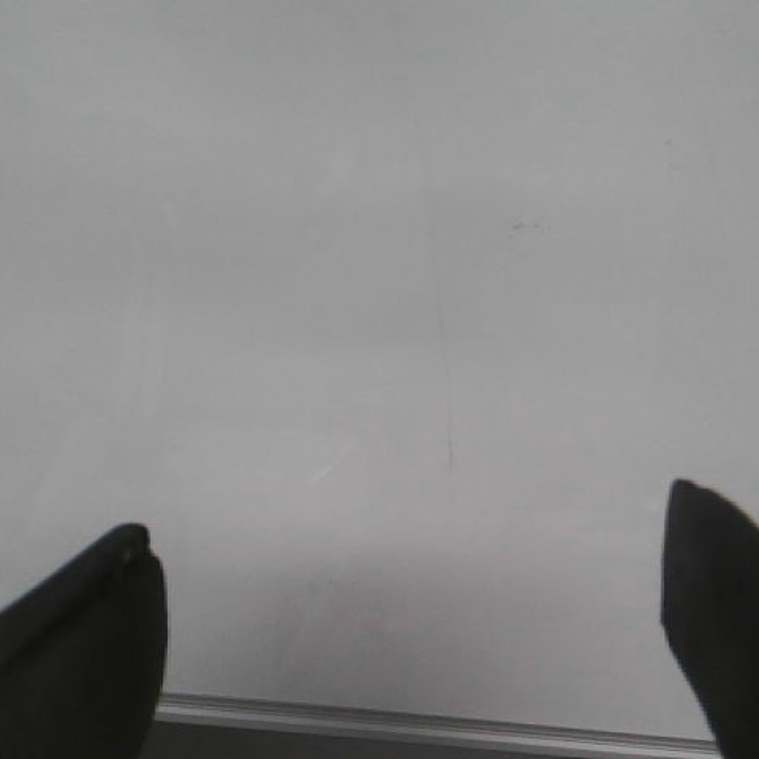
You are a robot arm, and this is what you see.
Would the gripper have to move left or right to meet the whiteboard seen at (373, 299)?
A. left
B. right
Answer: A
How far away along the pointing direction is the whiteboard seen at (373, 299) from the gripper fingertips?
A. 3 inches
B. 7 inches
C. 2 inches
D. 4 inches
Answer: B
